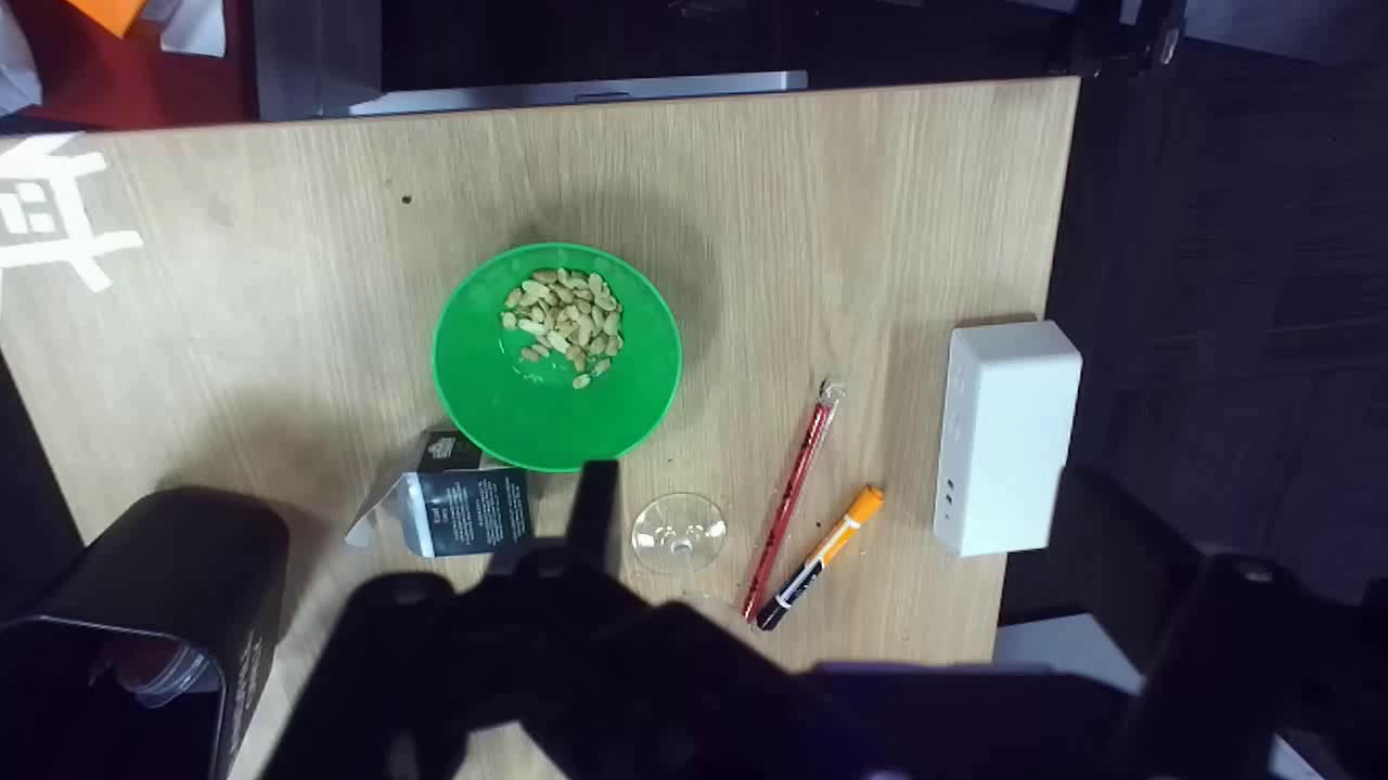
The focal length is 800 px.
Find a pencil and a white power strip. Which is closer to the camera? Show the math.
Pencil: pixel (785, 507), depth ~ 66.2 cm
White power strip: pixel (1013, 440), depth ~ 58.9 cm
Compare the depths: 58.9 < 66.2
Closer: white power strip
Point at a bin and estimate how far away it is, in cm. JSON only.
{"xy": [206, 541], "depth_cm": 51.3}
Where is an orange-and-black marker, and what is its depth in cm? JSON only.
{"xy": [821, 557], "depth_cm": 68.0}
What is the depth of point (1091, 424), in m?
1.645
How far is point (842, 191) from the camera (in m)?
0.566
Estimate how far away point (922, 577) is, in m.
0.719
